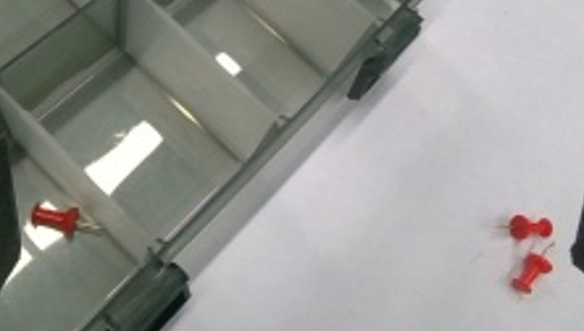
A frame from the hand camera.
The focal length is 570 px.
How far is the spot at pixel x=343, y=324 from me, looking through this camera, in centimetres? 19.1
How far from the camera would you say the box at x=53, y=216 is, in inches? 6.6
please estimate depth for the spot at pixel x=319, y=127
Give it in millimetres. 209
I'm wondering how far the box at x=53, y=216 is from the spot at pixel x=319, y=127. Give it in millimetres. 97
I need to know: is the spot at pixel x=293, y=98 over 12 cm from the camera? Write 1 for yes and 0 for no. 1
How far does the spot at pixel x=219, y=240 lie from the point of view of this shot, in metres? 0.187
